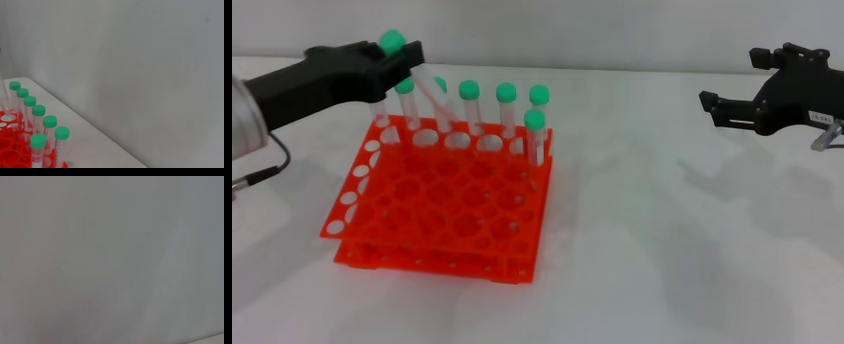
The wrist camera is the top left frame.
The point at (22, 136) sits 37.3 cm from the camera.
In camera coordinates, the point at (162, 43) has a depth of 37.2 cm.
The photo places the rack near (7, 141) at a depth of 35.4 cm.
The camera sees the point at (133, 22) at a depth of 40.3 cm.
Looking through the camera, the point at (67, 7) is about 52.0 cm away.
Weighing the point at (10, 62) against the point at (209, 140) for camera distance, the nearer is the point at (209, 140).
